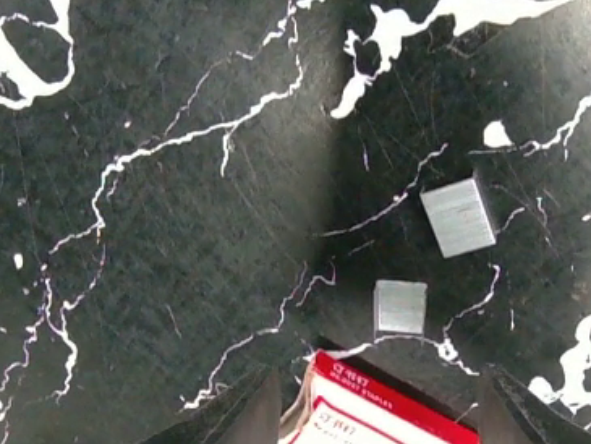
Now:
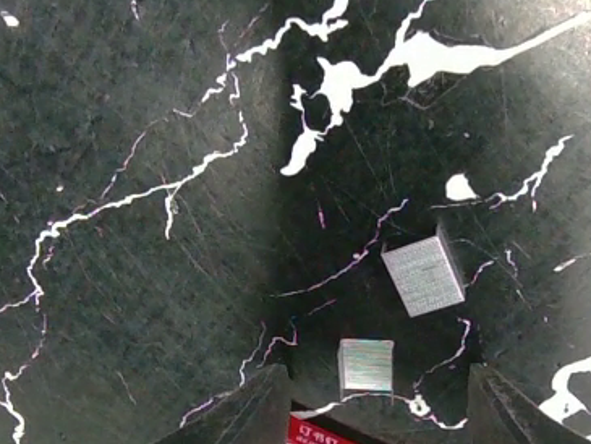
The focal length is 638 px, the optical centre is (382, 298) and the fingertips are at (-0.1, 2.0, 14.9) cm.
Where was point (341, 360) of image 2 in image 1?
[376, 301]
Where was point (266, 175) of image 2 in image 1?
[317, 117]
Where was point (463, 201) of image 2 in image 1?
[499, 148]
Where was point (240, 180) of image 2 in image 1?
[293, 121]
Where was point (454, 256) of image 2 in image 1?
[488, 202]
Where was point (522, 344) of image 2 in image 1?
[548, 291]
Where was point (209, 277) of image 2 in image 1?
[258, 215]
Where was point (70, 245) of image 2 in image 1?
[132, 179]
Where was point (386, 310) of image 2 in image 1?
[421, 251]
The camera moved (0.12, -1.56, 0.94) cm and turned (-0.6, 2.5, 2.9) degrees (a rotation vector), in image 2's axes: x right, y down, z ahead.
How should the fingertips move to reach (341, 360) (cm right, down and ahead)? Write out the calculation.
Match in image 1: (376, 301)
Lens distortion: small
Without the rotation = (376, 301) rotated by (0.6, -2.5, -2.9) degrees = (348, 295)
Parallax in y = 295 − 360 = -65 px
Pixels from centre = 295 − 298 = -3 px
Depth = (focal length × move down − pixels from centre × move ahead) / parallax = (638 × (-1.56) − (-3) × 0.94) / (-65) = (-995.28 − (-2.82)) / (-65) = -992.46 / (-65) = 15.3 cm
Right of the camera = (x − centre x) × depth / focal length = (341 − 382) × 15.3 / 638 = -1.0 cm
Down from the camera = (y − centre y) × depth / focal length = (360 − 298) × 15.3 / 638 = 1.5 cm
From the fingertips = (right, down, depth) − fingertips = (-1.0, 1.5, 15.3) − (-0.1, 2.0, 14.9) = (-0.9, -0.5, 0.4) cm
Would closing now pinch that exact spot? maybe
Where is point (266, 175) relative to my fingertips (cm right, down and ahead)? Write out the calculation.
Match in image 1: (317, 117)
Lens distortion: small
Without the rotation = (317, 117) rotated by (0.6, -2.5, -2.9) degrees = (279, 113)
Parallax in y = 113 − 175 = -62 px
Pixels from centre = 113 − 298 = -185 px
Depth = (focal length × move down − pixels from centre × move ahead) / parallax = (638 × (-1.56) − (-185) × 0.94) / (-62) = (-995.28 − (-173.9)) / (-62) = -821.38 / (-62) = 13.2 cm
Right of the camera = (x − centre x) × depth / focal length = (266 − 382) × 13.2 / 638 = -2.4 cm
Down from the camera = (y − centre y) × depth / focal length = (175 − 298) × 13.2 / 638 = -2.5 cm
From the fingertips = (right, down, depth) − fingertips = (-2.4, -2.5, 13.2) − (-0.1, 2.0, 14.9) = (-2.3, -4.5, -1.7) cm
Would closing now pinch that exact spot? no
